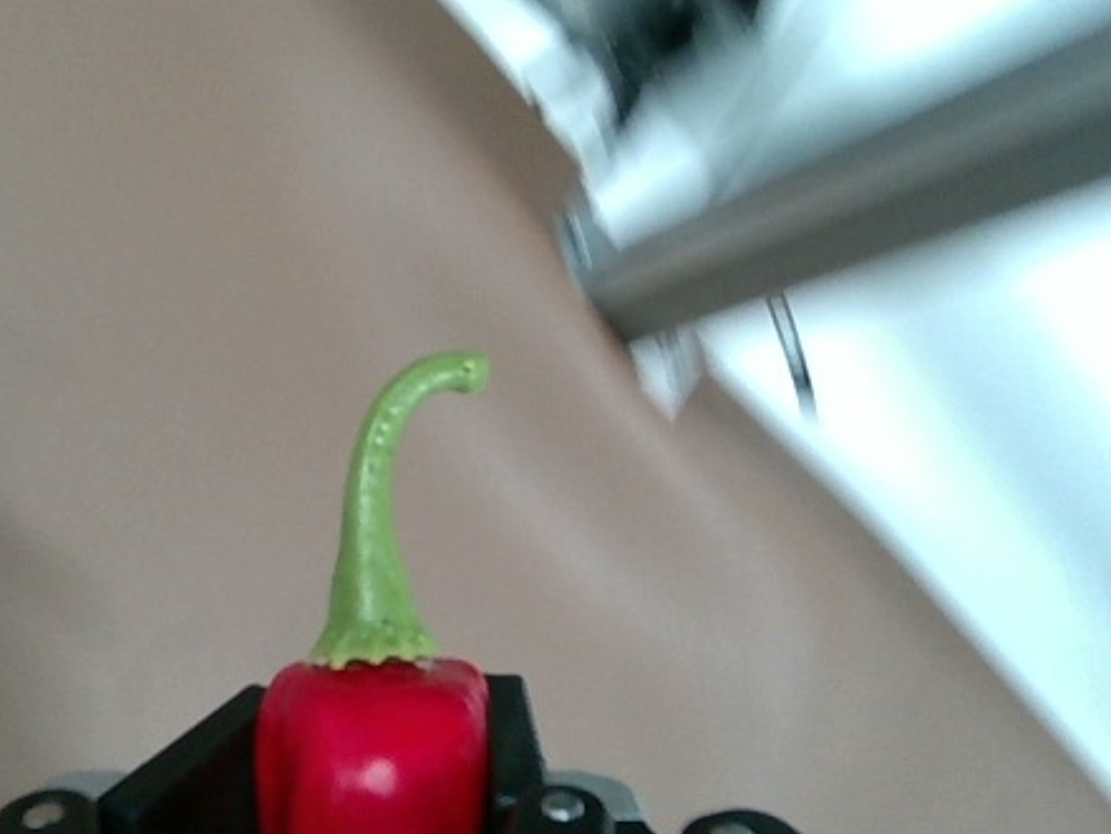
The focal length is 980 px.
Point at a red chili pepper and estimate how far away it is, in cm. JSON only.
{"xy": [371, 729], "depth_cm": 12.6}
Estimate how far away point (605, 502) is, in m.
0.35
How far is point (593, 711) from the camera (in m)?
0.33
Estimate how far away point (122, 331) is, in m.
0.27
